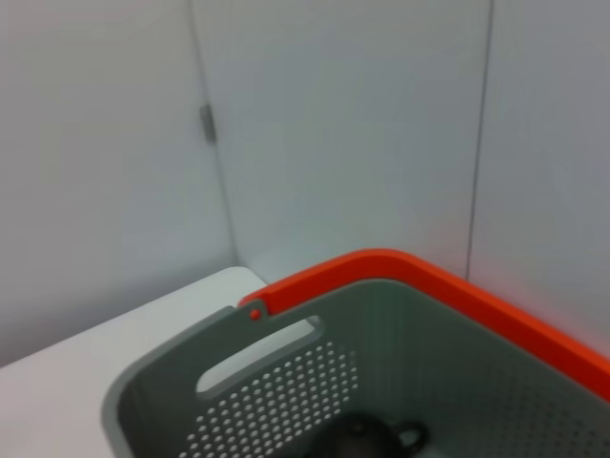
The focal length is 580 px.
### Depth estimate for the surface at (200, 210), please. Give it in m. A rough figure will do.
0.75 metres

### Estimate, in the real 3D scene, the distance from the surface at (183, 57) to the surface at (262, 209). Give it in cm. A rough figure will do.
19 centimetres

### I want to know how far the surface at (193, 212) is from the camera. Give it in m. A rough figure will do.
0.75 metres

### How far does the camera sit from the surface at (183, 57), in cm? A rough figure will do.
64 centimetres

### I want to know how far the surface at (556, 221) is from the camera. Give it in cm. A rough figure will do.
36 centimetres

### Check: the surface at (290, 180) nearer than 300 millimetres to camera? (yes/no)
no

